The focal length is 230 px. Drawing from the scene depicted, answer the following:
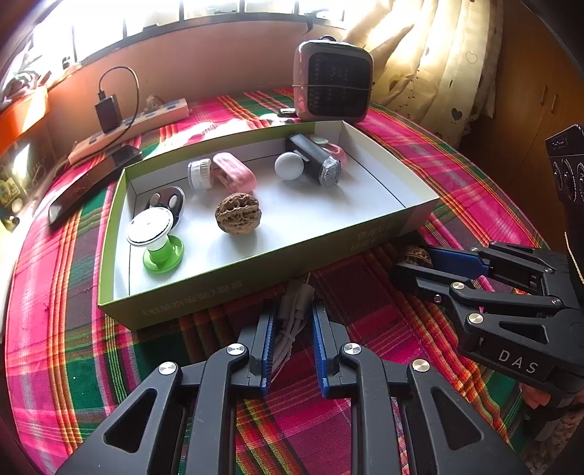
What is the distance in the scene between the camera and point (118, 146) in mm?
276

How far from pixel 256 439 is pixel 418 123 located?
85.1 centimetres

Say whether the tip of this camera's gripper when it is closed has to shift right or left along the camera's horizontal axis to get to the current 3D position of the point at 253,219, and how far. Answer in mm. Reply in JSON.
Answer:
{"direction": "left", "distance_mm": 26}

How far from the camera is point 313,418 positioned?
92mm

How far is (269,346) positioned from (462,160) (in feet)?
1.43

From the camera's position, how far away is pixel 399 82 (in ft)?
1.51

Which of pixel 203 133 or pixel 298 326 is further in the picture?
pixel 203 133

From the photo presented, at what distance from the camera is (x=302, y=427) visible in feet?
0.29

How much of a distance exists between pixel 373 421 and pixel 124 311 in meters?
0.12

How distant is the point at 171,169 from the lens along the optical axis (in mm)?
186

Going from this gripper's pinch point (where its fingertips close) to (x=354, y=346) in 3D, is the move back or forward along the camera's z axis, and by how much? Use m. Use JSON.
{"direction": "back", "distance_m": 0.052}

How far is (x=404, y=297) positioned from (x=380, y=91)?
2.113ft

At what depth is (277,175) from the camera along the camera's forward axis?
8.14 inches

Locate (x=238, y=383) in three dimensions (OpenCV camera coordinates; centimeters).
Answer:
(-1.8, 4.6, 6.5)

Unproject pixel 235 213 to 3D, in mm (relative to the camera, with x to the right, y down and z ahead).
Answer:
(-36, -22, 142)

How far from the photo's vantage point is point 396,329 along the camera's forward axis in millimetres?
124

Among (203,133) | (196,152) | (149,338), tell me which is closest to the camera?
(149,338)

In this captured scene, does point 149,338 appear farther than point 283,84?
No

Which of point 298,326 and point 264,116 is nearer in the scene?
point 298,326

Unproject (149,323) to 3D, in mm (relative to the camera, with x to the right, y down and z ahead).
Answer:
(-85, 45, 109)

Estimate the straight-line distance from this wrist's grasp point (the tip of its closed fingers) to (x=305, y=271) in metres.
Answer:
0.02

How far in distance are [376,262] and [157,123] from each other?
40.4 centimetres

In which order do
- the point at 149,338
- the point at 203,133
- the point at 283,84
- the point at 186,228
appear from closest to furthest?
the point at 149,338 < the point at 186,228 < the point at 203,133 < the point at 283,84

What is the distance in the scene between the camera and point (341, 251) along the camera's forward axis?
0.457ft

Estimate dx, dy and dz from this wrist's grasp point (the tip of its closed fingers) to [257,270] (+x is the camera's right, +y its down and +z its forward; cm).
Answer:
(-1.7, -2.3, -1.6)

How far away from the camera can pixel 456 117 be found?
1.906ft

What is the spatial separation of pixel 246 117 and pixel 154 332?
334 millimetres
